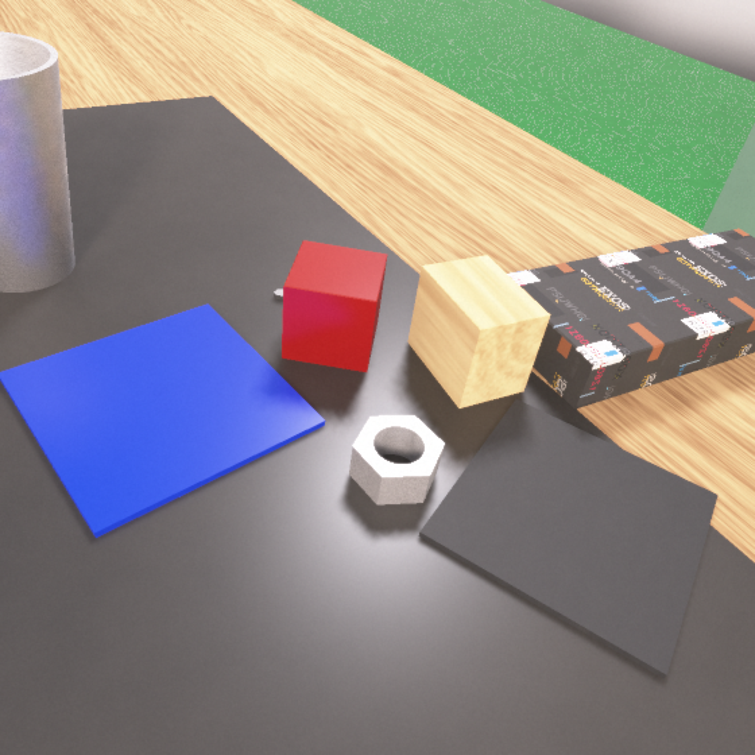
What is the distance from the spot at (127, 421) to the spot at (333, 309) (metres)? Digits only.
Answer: 0.099
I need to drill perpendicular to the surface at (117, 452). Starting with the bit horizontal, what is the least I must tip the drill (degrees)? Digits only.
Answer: 90
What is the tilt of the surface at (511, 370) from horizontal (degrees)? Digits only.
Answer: 90
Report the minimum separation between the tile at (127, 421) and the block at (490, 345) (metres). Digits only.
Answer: 0.062
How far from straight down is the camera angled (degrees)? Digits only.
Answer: 49
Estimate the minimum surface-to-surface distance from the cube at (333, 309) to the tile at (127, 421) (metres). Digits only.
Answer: 0.009
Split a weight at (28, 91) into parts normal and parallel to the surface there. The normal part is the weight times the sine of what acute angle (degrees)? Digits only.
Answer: 6
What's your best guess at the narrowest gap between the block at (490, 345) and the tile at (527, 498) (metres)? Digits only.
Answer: 0.005
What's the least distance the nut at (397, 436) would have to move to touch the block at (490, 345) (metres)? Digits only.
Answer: 0.035
